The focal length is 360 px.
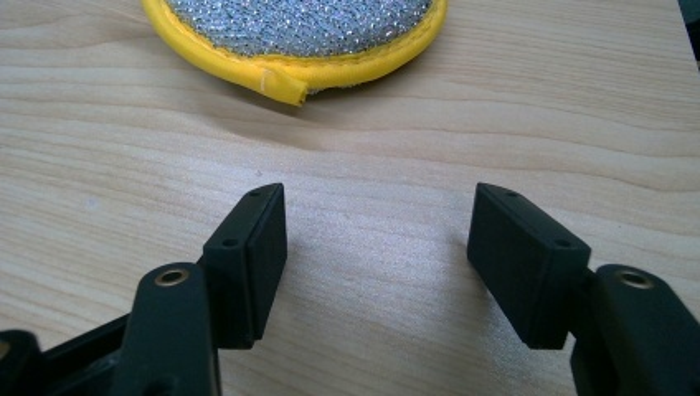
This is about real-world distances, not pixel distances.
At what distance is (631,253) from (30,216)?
0.619 feet

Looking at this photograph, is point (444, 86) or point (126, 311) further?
point (444, 86)

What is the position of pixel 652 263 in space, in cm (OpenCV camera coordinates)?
(9.1, 2.0, 10.7)

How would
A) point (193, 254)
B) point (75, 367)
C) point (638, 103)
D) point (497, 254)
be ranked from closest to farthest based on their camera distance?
1. point (75, 367)
2. point (497, 254)
3. point (193, 254)
4. point (638, 103)

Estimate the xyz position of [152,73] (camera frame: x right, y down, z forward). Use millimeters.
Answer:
(-80, -51, 146)

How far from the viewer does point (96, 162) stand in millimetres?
125

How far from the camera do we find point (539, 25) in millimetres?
160

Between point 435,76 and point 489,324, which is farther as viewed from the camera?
point 435,76

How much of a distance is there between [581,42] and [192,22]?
0.16m

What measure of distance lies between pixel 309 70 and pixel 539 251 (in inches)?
3.42

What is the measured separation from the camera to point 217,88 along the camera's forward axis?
141mm

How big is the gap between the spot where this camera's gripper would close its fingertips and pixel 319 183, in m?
0.02

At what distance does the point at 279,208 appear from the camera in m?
0.09

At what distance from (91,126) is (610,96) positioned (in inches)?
7.80

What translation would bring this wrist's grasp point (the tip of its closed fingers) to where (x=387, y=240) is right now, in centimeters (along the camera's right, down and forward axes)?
(0.3, 0.6, -0.2)

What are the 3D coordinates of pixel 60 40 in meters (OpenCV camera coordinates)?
(-0.127, -0.069, 0.156)

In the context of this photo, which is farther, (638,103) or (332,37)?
(638,103)

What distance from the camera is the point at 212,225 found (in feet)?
0.37

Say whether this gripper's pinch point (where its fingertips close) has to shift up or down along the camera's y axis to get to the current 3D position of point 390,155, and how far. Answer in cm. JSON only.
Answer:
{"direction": "up", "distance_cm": 2.1}

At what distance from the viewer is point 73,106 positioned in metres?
0.14

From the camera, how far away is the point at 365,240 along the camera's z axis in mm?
110

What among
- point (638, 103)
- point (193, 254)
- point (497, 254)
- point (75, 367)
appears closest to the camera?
point (75, 367)

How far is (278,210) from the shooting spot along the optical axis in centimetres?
8.7

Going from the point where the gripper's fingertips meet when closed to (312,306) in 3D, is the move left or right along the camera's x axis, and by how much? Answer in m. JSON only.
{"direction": "left", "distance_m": 0.019}

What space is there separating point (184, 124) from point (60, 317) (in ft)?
0.23

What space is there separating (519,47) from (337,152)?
9.5 centimetres

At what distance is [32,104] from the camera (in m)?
0.14
